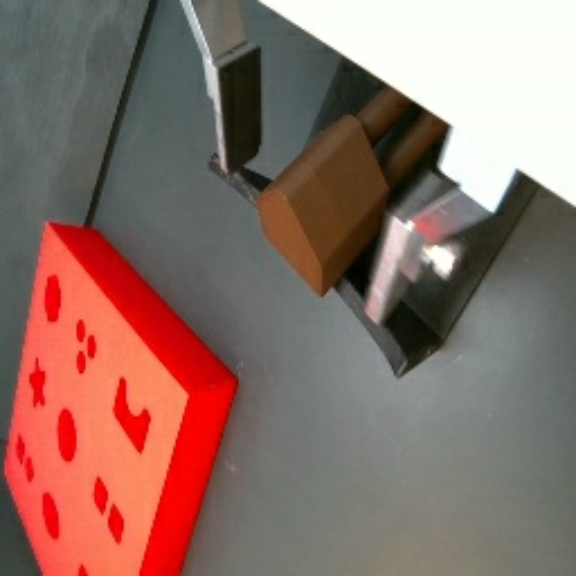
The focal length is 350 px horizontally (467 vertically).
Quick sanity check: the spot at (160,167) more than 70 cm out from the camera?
No
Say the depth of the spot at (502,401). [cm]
17.0 cm
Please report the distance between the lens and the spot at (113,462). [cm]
27.0 cm
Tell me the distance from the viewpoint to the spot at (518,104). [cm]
6.3 cm
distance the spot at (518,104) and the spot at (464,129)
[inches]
0.4 in
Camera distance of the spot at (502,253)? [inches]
6.7 in
